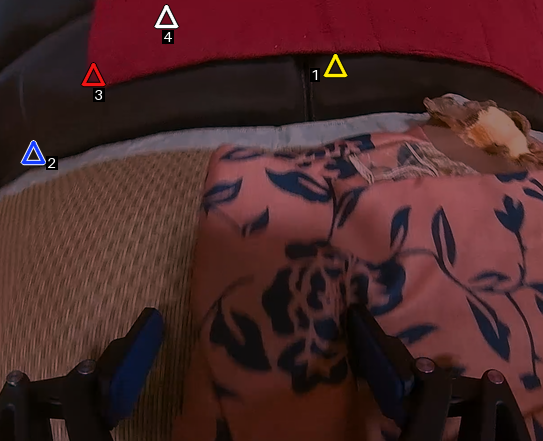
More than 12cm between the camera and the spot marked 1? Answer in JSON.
{"estimate": true}
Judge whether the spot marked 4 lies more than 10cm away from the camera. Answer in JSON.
{"estimate": true}
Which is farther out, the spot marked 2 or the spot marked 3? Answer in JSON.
{"estimate": "spot marked 2"}
